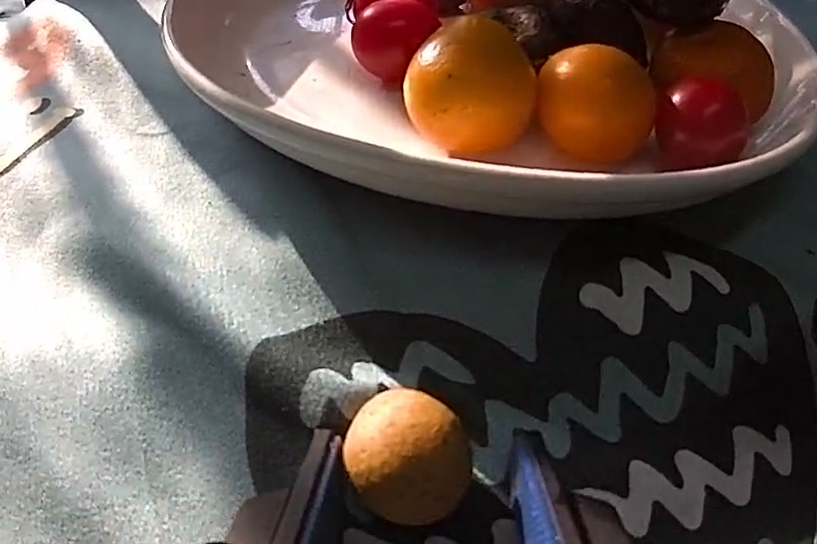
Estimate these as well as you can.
Query: If the column index for the spotted yellow-orange fruit at pixel (405, 448) were accidentally copied from the red tomato at pixel (704, 128), would it be too small or too large, with columns numbered left to right?
(A) too large
(B) too small
Result: (A)
Query: Rotate the picture 90 degrees clockwise: which edge, top or bottom, is the white plate at pixel (256, 30) now closer to?
(A) top
(B) bottom
Result: (A)
Query: With col = int(2 * x / width), which index would the red tomato at pixel (704, 128) get, column 0 or column 1?
(A) column 0
(B) column 1
Result: (B)
Query: Looking at a transparency of this image from the side where it reads correctly, is the white plate at pixel (256, 30) to the left or right?
(A) right
(B) left
Result: (B)
